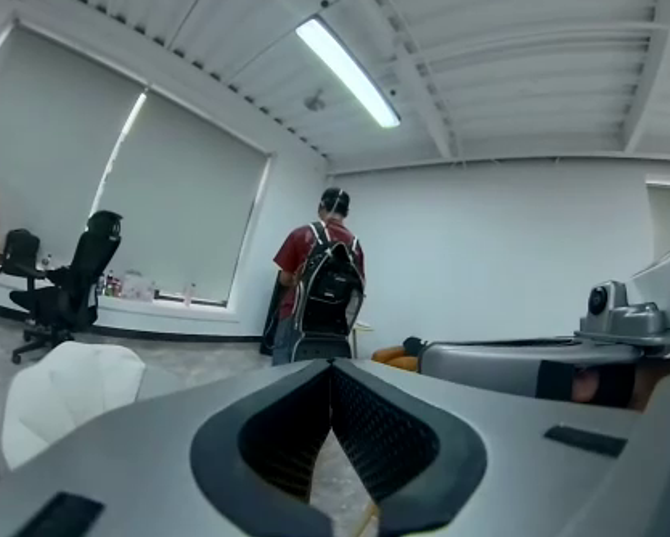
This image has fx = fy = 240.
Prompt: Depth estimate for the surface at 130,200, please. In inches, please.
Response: 79.2

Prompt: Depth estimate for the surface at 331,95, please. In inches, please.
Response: 85.7

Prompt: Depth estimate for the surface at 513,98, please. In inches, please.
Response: 60.8

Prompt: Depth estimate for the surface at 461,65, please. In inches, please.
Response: 55.2

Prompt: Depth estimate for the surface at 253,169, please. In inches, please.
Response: 120.4

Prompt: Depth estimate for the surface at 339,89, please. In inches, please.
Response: 80.9

